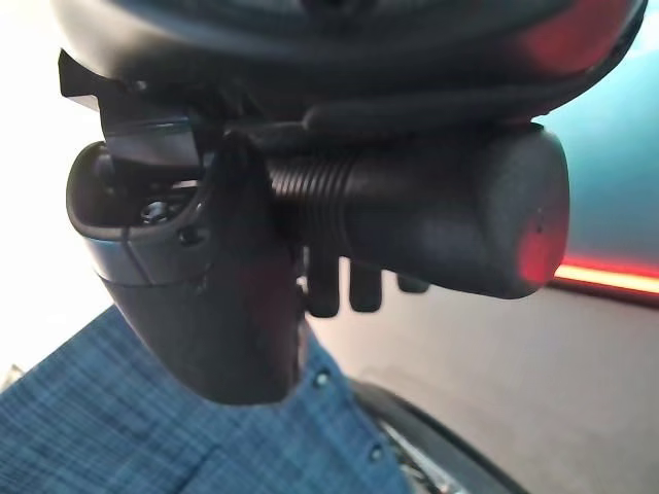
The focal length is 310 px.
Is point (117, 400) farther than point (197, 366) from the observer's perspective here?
Yes

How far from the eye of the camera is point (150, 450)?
12.8cm

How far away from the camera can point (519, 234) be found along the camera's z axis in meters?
0.056

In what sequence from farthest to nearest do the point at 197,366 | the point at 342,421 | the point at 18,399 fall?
the point at 342,421
the point at 18,399
the point at 197,366

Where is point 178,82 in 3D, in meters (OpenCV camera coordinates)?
(-0.025, -0.029, 0.052)

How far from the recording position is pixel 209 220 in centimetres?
5.7

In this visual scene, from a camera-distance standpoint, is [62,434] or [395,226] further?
[62,434]

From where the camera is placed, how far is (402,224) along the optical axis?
6.3cm

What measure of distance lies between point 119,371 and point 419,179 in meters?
0.127

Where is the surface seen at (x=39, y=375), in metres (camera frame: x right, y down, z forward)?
(-0.104, 0.042, 0.110)

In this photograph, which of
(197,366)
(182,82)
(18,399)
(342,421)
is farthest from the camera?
(342,421)

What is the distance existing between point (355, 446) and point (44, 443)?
158mm

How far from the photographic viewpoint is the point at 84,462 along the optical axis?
113 mm

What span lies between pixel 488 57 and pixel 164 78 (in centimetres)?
4.9

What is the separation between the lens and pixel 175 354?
0.072m

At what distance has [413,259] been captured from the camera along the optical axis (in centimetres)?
6.5

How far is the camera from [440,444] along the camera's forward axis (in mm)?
257

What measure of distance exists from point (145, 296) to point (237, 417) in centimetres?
11.3

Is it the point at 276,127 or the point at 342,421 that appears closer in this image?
the point at 276,127

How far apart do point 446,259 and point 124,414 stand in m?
0.132

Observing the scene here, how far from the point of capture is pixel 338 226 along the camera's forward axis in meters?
0.072

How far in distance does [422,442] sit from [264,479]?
146 millimetres

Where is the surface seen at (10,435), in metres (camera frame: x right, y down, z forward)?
(-0.105, 0.059, 0.100)
